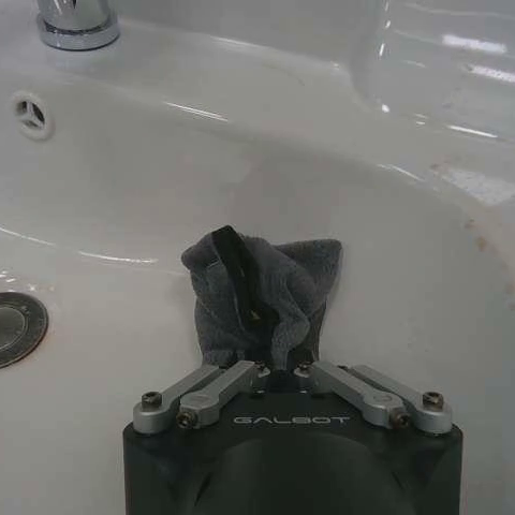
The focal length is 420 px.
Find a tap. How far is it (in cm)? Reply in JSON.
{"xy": [70, 24], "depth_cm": 24.9}
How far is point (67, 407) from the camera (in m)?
0.230
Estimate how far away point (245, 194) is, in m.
0.243
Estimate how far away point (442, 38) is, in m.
0.237
